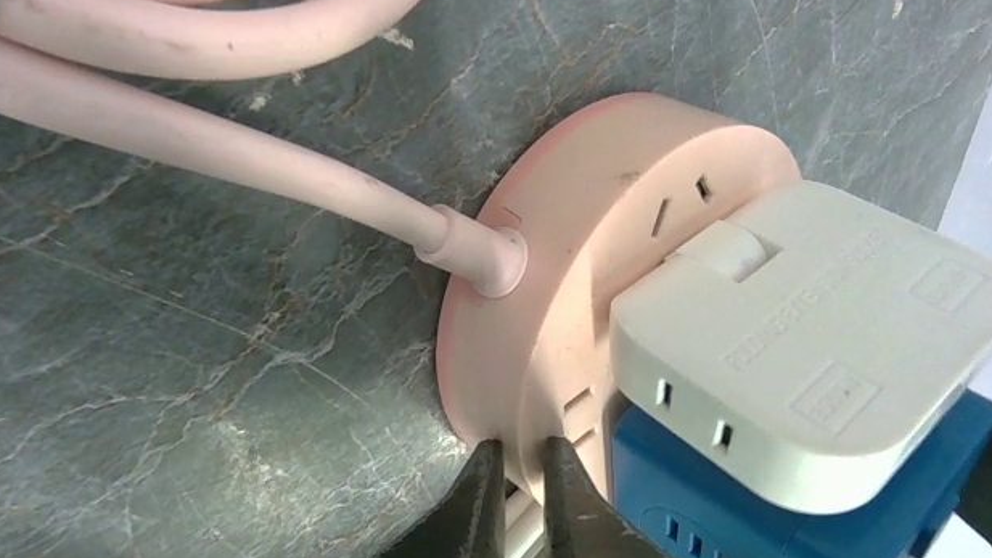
### What's the distance from the claw tips to the white adapter?
Approx. 2.5 inches

### How much space is there between your fingertips and the blue cube socket?
Approx. 2.0 inches

